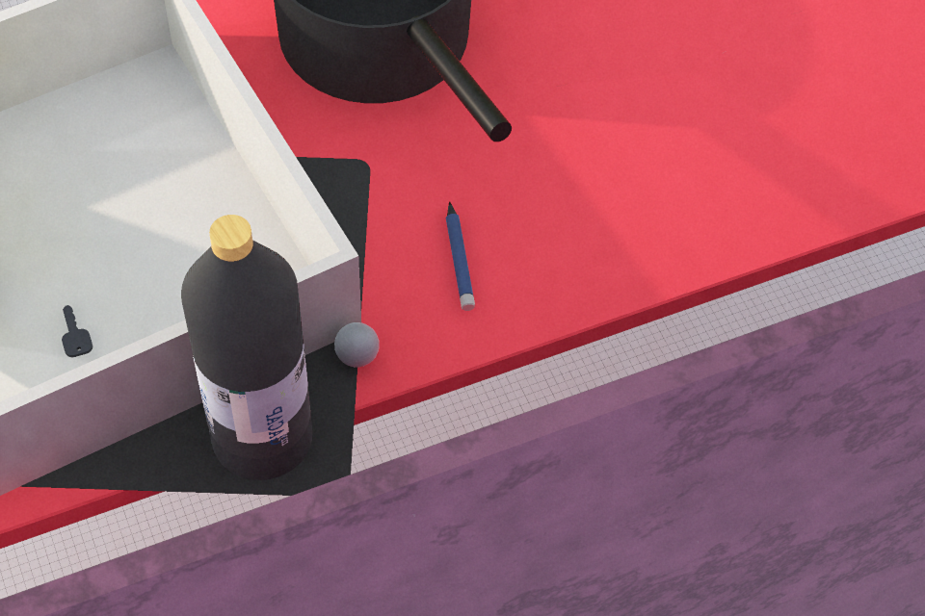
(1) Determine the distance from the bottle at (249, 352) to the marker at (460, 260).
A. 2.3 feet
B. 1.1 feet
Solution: B
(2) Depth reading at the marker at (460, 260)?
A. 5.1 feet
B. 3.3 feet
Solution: A
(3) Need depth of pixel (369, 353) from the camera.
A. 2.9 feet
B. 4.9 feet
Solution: B
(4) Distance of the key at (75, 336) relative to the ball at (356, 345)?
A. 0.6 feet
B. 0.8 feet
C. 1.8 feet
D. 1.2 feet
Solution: B
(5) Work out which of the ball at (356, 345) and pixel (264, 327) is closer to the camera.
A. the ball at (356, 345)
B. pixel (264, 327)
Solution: B
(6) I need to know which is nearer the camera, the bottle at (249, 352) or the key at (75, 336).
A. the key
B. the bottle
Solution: B
